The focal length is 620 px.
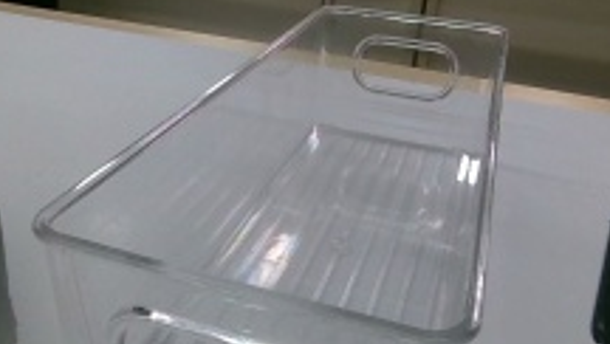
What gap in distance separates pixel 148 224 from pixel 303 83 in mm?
163

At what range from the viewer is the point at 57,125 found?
354mm

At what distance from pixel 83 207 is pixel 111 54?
0.357 metres

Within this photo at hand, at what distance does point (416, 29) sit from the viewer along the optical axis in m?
0.337

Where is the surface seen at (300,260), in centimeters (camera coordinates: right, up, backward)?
(-0.2, -3.8, -26.0)

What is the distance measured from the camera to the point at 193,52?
0.492 meters

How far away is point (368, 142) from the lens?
35.9 cm

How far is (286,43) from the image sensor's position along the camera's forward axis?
285 mm

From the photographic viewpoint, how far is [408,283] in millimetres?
255

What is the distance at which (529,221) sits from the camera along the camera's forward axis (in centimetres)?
30.3

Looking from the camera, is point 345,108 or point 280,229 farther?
point 345,108

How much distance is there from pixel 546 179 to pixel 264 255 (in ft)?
0.558

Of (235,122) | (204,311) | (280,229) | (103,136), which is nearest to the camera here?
(204,311)

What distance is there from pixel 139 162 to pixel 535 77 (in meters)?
1.494

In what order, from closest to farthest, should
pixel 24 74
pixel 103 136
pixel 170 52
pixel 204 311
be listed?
pixel 204 311, pixel 103 136, pixel 24 74, pixel 170 52

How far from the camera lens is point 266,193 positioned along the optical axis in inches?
11.82

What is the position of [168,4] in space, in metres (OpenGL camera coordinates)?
(-0.381, 0.464, -1.675)

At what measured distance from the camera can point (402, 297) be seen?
24.6 centimetres

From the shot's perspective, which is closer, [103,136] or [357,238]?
[357,238]

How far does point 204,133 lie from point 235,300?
0.100 meters

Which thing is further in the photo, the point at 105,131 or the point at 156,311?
the point at 105,131

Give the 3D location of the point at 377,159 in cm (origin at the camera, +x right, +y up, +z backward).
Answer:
(3.8, 0.7, -34.3)

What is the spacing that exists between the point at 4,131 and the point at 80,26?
0.222m
